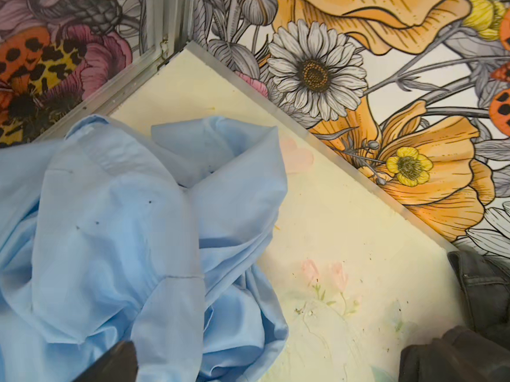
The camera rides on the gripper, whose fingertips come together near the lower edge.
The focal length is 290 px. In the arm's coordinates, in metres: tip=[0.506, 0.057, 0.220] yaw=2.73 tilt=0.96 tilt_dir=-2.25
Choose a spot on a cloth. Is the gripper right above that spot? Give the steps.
Cloth: pixel (97, 237)
Going straight down, the gripper lands at: (207, 351)
Gap right in the image: about -0.075 m
Gap up in the image: about 0.055 m
Image right, in the arm's axes = (cos(yaw), sin(yaw)) = (cos(2.73), sin(2.73)) = (-0.916, 0.400)
Image up, in the arm's axes = (-sin(yaw), cos(yaw)) = (-0.400, -0.916)
Move = gap right * image right + gap up * image up = -0.075 * (-0.916, 0.400) + 0.055 * (-0.400, -0.916) = (0.047, -0.080) m
Target = tip + move = (0.506, 0.057) + (0.047, -0.080) = (0.553, -0.023) m
Length of the move = sqrt(0.047^2 + (-0.080)^2) = 0.093 m
Lined up (within 0.02 m)? 0.093 >= 0.02, so no
